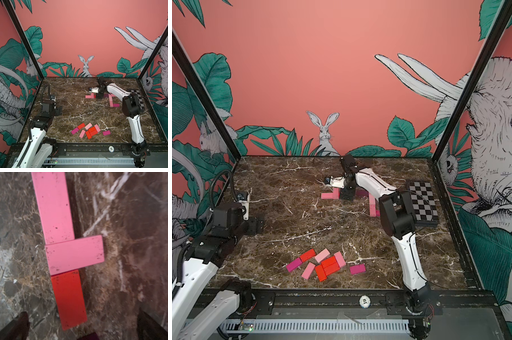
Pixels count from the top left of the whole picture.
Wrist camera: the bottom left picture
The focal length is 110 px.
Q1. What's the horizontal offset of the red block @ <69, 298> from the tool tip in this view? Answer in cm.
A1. 1.5 centimeters to the left

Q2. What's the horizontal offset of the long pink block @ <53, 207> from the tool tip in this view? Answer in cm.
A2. 2.8 centimeters to the left

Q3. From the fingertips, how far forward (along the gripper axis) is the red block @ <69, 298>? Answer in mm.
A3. About 28 millimeters

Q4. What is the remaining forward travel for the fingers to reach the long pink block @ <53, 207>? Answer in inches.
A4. About 2.0 inches

